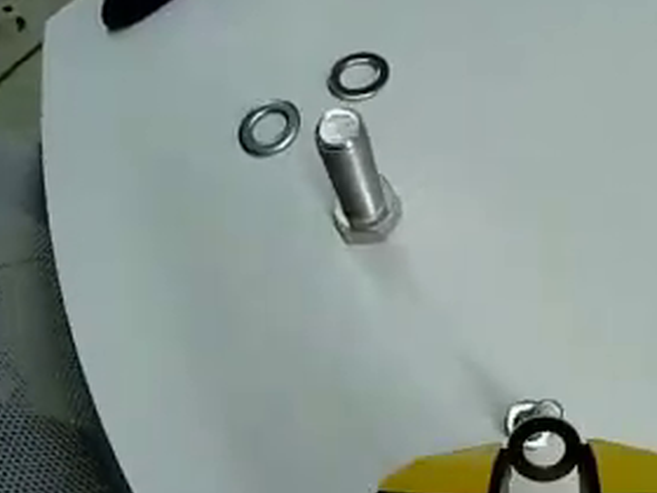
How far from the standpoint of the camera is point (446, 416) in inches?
7.39

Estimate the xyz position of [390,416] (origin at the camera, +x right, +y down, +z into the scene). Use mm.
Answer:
(22, 69, 194)

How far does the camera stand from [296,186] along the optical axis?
0.25 m

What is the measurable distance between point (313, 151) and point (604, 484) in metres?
0.21

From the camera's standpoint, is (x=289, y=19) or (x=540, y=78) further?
(x=289, y=19)

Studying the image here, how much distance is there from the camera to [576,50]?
247 millimetres

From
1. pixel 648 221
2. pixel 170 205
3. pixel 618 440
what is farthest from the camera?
pixel 170 205

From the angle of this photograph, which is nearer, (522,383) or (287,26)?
(522,383)

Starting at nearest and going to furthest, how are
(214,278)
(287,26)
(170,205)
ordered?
(214,278), (170,205), (287,26)

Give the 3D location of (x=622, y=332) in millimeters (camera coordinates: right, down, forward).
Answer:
(122, 38, 180)

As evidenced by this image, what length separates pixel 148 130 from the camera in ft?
0.97

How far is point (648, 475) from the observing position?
7.0 cm

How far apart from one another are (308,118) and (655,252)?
0.19 metres

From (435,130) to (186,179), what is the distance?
0.14 metres

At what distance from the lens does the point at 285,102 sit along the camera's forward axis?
27.6 cm

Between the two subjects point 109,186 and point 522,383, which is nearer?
point 522,383

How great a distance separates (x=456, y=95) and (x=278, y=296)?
0.455 ft

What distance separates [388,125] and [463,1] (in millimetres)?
110

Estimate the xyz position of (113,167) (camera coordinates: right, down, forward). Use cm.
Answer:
(-14.1, -4.5, 29.2)

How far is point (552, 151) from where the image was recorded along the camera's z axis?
0.22 meters

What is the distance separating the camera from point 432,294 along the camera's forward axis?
8.24 inches

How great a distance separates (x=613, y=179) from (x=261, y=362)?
0.615 feet

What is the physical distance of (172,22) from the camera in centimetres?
34.3
